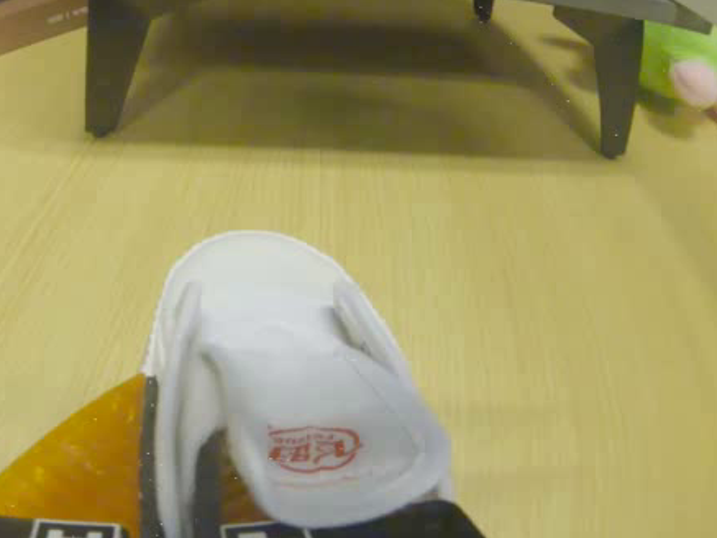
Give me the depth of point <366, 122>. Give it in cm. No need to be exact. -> 34cm.
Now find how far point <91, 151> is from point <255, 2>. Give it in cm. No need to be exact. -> 31cm.
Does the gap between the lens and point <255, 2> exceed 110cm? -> No.
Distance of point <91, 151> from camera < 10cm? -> No.
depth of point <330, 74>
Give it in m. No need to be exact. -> 0.38m.
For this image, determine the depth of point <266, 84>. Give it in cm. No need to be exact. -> 36cm.
